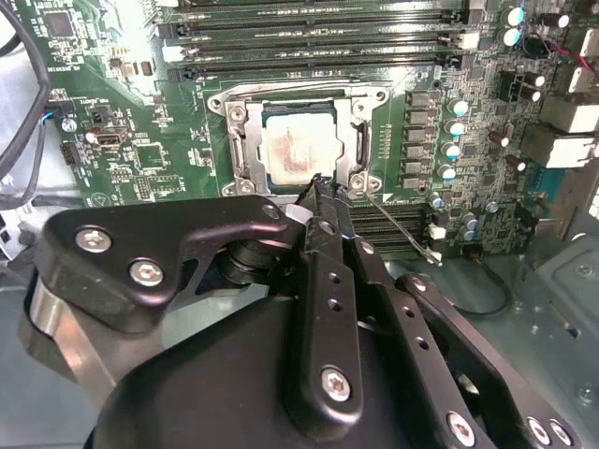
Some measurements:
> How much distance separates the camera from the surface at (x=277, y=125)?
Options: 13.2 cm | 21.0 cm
21.0 cm
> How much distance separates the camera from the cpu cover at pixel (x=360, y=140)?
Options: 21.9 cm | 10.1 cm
21.9 cm
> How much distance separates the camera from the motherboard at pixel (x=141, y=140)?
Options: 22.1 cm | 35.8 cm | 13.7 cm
22.1 cm
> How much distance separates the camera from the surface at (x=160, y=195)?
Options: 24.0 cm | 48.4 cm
24.0 cm
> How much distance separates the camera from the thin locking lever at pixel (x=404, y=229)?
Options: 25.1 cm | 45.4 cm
25.1 cm
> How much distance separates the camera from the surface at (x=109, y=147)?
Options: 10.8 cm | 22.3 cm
22.3 cm
